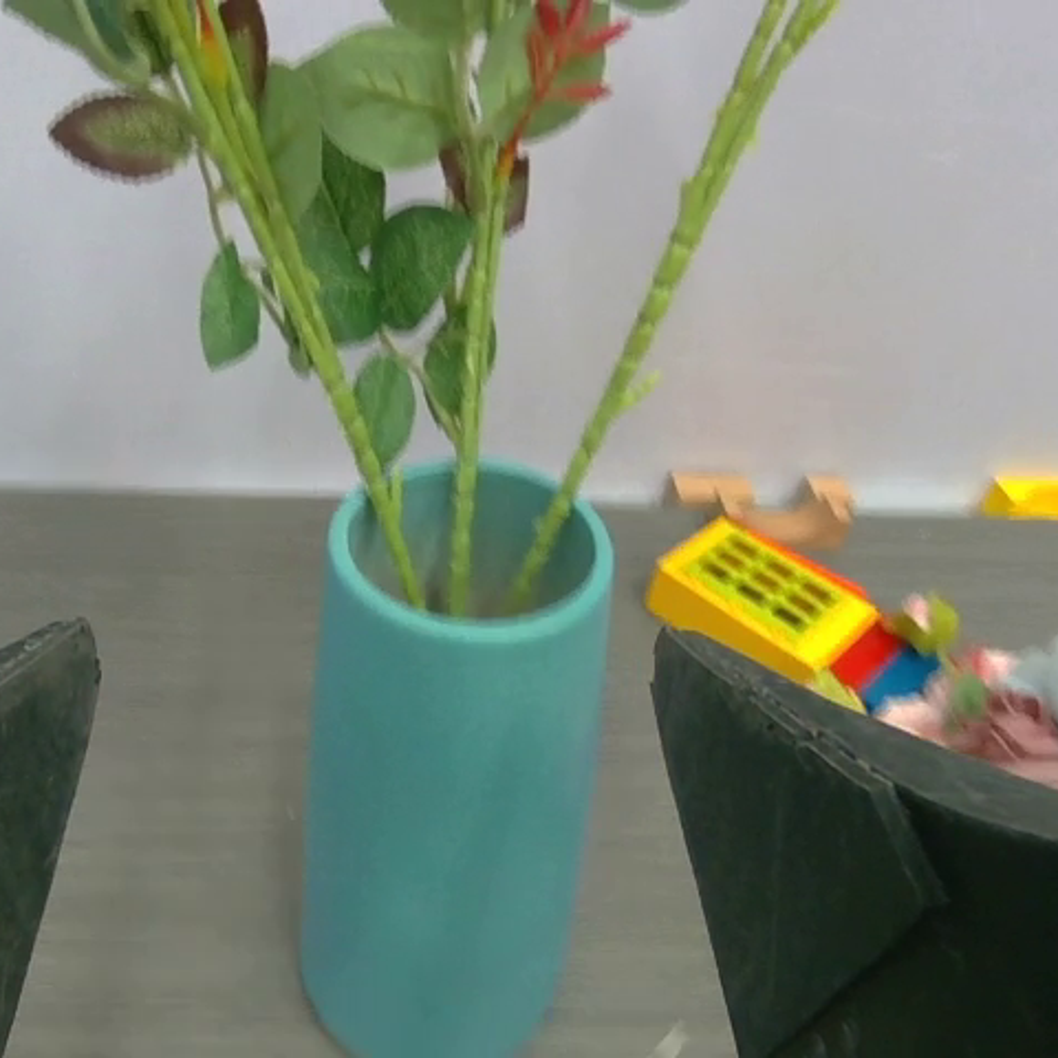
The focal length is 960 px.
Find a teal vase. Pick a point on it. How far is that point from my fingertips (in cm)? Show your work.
Where the fingertips would meet: pixel (369, 648), depth ≈ 14.9 cm
Teal vase: pixel (457, 704), depth ≈ 22.2 cm
Ahead = object depth − fingertip depth = 22.2 − 14.9 = 7.3 cm
Right of the fingertips ≈ 1.9 cm
Down from the fingertips ≈ 2.2 cm
Total distance = √(ahead² + right² + down²) = √(7.3² + 1.9² + 2.2²) = 7.9 cm
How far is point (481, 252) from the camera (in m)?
0.219
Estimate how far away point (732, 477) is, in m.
0.615
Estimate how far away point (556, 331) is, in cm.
55.3
